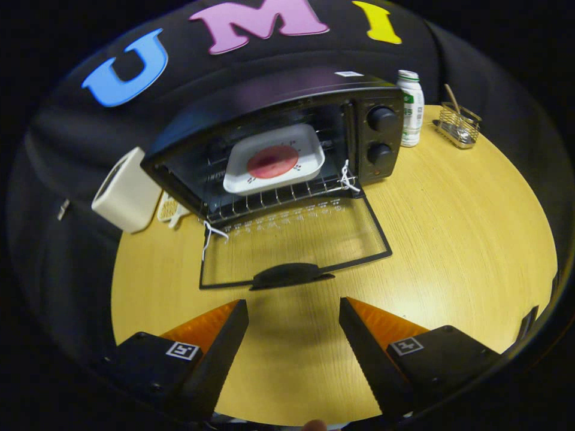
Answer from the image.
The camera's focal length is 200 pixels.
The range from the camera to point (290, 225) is 31.1 centimeters.
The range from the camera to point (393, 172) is 31.5 centimeters.
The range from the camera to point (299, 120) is 35.8 centimeters.
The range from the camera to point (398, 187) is 29.7 centimeters.
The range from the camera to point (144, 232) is 41.5 centimeters.
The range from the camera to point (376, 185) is 31.1 centimeters.
